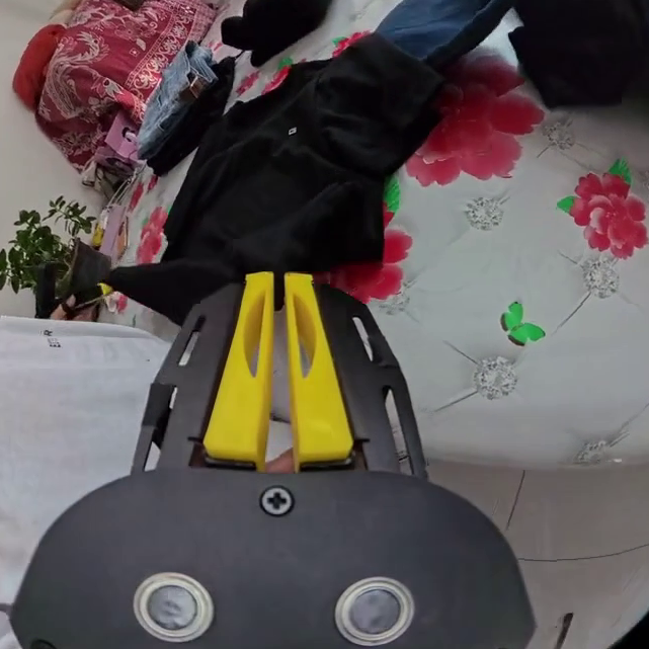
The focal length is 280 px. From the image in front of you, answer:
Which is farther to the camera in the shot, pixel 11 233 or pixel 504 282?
pixel 11 233

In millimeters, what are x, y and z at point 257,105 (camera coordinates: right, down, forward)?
(-137, -517, 537)

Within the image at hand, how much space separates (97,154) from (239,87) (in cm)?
107.7

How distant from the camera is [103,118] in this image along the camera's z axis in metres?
0.94

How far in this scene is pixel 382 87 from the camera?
0.30 meters

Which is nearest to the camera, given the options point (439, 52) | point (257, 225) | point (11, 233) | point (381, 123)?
point (439, 52)

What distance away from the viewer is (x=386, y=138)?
341 millimetres

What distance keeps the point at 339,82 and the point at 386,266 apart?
0.955 feet

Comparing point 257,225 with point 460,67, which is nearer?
point 460,67

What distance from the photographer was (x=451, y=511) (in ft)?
0.17

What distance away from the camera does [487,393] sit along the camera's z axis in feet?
0.87

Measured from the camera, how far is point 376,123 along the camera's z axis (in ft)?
1.12

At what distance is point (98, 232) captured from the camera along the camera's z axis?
3.734 feet

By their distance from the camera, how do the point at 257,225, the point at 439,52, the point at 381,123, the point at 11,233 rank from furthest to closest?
the point at 11,233, the point at 257,225, the point at 381,123, the point at 439,52

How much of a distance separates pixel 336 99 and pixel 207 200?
0.39 metres

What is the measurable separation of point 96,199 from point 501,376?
2084 mm

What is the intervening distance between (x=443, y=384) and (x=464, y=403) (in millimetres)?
29

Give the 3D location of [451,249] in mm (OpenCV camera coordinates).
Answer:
(146, -79, 306)

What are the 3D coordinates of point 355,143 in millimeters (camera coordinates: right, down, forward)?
(54, -247, 350)

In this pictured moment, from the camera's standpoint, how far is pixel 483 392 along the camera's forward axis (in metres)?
0.27

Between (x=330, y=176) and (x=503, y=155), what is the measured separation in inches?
9.28

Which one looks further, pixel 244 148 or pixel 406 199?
pixel 244 148

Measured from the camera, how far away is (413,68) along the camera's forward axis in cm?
26.3
